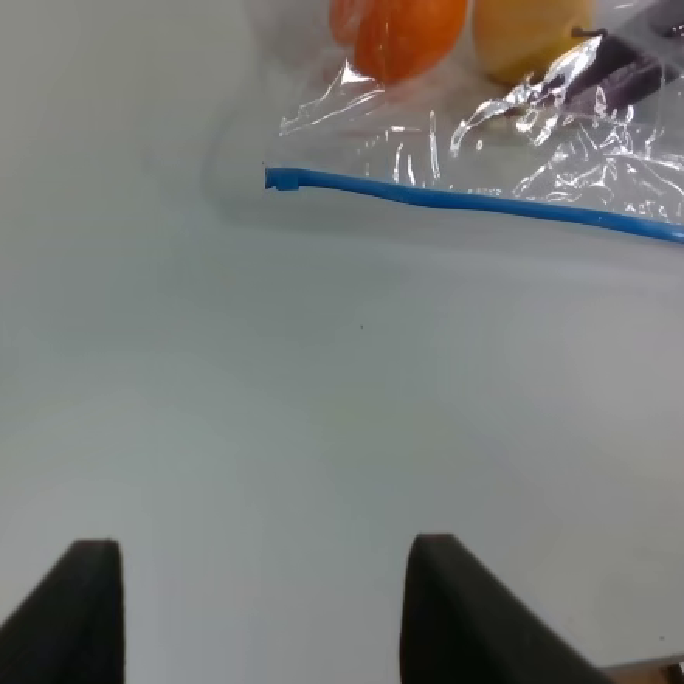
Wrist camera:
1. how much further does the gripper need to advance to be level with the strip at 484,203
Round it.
Still 16 in.
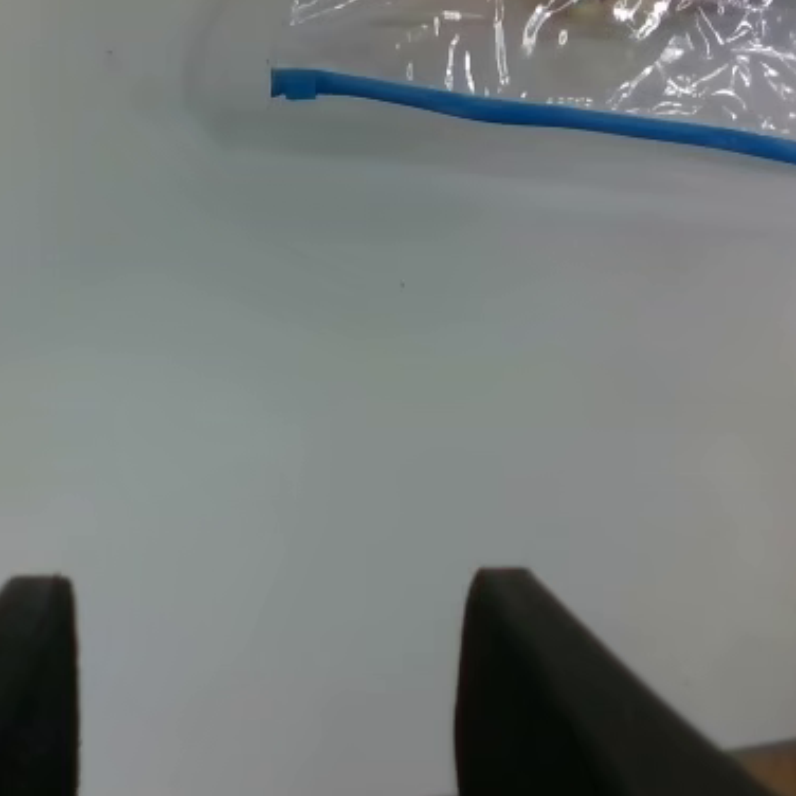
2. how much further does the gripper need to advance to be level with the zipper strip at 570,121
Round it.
Still 16 in.
